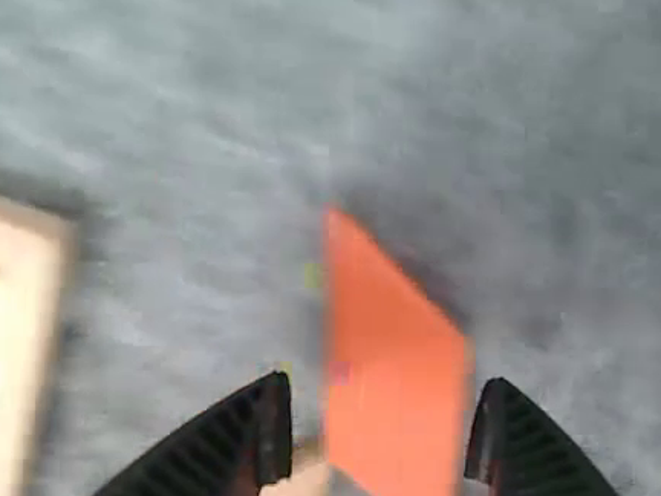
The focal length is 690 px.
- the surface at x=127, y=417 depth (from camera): 14.9 centimetres
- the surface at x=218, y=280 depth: 13.6 centimetres
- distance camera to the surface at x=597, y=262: 13.3 centimetres
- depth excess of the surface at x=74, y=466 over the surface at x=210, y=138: 2.8 centimetres
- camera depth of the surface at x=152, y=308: 13.9 centimetres
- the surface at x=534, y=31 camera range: 11.7 centimetres
